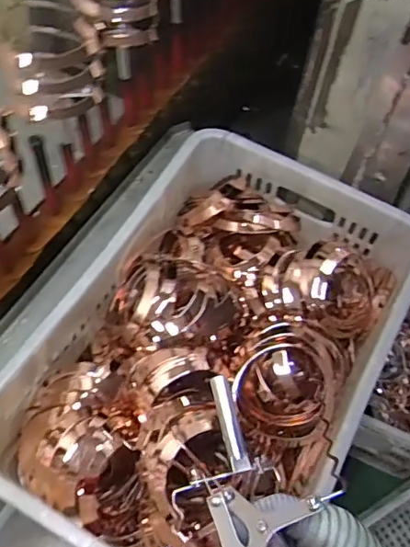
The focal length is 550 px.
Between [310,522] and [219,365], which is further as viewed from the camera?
[219,365]

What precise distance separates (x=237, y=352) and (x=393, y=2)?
16.48 inches

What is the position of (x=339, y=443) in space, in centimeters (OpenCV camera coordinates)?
(13.9, 17.6, 56.4)

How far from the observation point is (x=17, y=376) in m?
0.581

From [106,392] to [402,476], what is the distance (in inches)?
44.32

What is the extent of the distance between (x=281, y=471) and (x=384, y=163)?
43.6 centimetres

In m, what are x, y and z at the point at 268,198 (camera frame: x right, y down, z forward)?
(0.092, -0.109, 0.799)

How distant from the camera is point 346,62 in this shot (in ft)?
2.256

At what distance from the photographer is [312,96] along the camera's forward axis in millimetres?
747

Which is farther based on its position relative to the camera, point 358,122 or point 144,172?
point 144,172

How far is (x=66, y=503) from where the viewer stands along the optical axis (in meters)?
0.546

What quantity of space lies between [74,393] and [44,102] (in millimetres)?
341

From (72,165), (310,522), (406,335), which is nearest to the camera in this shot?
(310,522)

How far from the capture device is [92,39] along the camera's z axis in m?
0.609

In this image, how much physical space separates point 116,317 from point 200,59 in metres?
0.546

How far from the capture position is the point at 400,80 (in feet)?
2.166

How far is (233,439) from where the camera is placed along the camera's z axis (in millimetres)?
439

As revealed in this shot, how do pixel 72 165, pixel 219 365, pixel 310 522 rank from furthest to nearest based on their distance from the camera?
pixel 72 165
pixel 219 365
pixel 310 522

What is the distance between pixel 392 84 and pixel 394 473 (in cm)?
112.3

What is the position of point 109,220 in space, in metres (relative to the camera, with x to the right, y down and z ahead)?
(-0.139, -0.078, 0.814)

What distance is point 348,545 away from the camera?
1.142 ft

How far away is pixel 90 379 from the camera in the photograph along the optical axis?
0.619 meters

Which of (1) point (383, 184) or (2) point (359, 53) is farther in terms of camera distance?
(1) point (383, 184)
